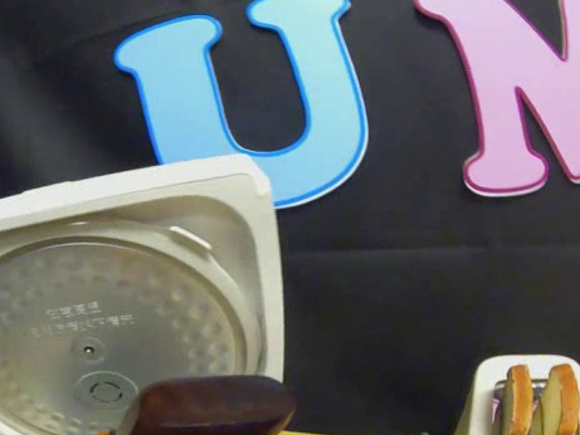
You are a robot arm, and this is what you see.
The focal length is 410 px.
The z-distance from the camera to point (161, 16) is 483 mm.
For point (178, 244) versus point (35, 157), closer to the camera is point (178, 244).
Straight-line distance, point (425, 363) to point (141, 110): 548 mm.
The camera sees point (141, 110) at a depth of 511 mm.
